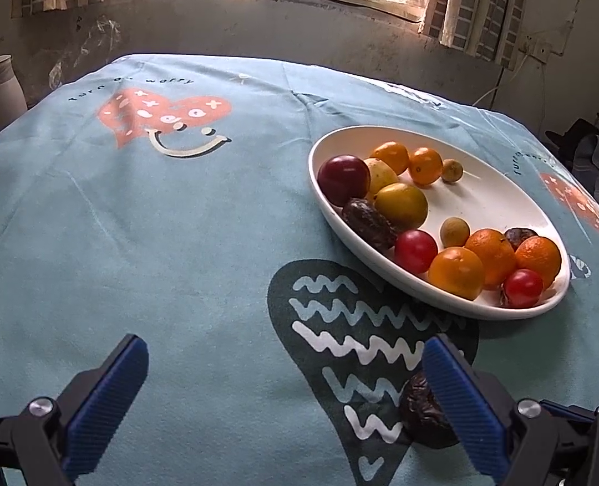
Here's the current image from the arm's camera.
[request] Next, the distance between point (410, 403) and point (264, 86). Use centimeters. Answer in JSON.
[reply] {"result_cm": 40.8}
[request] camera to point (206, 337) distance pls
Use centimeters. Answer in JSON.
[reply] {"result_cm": 16.8}
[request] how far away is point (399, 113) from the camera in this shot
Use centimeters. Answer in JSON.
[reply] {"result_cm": 44.1}
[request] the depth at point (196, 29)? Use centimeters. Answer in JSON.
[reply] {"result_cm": 86.7}
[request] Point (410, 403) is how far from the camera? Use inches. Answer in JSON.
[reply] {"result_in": 6.0}
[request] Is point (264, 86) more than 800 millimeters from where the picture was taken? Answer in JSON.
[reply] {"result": false}
